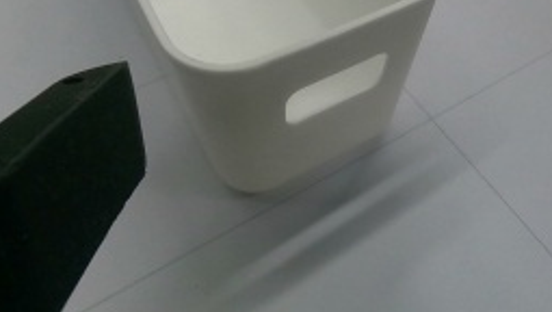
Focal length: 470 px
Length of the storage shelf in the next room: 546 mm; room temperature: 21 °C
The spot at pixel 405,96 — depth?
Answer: Roughly 236 mm.
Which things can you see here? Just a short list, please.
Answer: White bin, dark gripper finger, pale surface with lines
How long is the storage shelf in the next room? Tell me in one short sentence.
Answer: The storage shelf in the next room is 546 mm long.
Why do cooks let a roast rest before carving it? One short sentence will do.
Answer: Resting helps the meat hold on to its juices when it is cut.
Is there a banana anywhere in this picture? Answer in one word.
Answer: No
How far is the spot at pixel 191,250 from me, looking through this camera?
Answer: It's 203 mm away.
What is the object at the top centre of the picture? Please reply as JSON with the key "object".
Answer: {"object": "white plastic bin"}
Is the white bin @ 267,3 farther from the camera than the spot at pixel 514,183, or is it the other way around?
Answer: The white bin @ 267,3 is further away.
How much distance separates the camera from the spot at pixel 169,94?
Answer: That's 245 mm.
